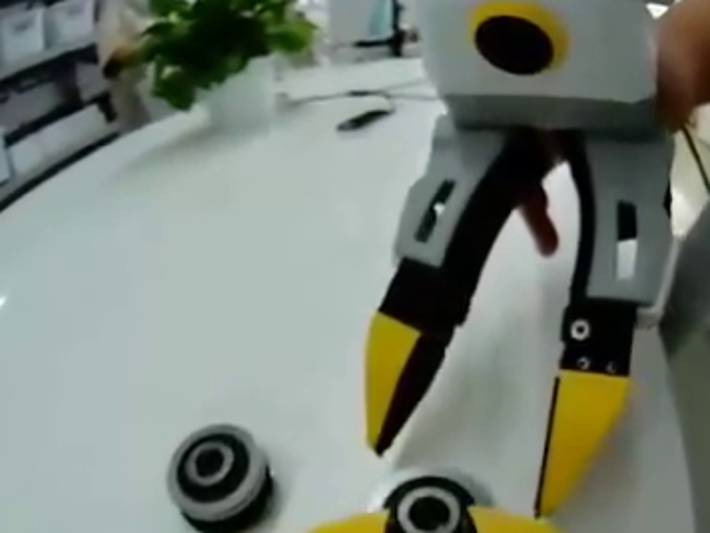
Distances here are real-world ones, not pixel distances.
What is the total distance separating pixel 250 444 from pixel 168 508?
0.164ft

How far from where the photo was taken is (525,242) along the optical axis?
0.908 ft

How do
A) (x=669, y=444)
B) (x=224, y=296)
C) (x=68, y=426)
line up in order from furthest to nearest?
(x=224, y=296) > (x=68, y=426) > (x=669, y=444)

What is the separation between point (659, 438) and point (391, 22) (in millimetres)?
2154

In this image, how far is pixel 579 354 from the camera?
10.7 cm

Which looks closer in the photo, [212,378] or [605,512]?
[605,512]

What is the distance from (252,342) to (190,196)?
11.46 inches

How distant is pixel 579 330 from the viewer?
109 mm

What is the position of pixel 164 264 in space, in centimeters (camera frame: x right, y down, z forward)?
(-15.7, -0.5, 32.4)

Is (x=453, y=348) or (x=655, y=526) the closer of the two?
(x=655, y=526)

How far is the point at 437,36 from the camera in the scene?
113 mm

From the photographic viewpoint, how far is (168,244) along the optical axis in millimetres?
356

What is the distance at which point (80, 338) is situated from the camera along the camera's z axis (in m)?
0.26

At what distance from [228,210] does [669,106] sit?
36.2 centimetres

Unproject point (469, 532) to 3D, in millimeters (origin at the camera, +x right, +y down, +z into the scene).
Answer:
(29, 72, 97)

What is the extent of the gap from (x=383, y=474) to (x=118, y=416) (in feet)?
0.47

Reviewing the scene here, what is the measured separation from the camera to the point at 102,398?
8.02 inches

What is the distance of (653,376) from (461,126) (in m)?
0.15

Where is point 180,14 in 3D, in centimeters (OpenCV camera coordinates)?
(-33.9, -46.8, 64.2)

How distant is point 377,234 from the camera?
12.18 inches

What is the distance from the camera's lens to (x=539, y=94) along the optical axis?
0.12m

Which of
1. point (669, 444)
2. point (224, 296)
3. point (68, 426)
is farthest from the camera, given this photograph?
point (224, 296)

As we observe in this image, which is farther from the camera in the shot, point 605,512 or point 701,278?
point 701,278
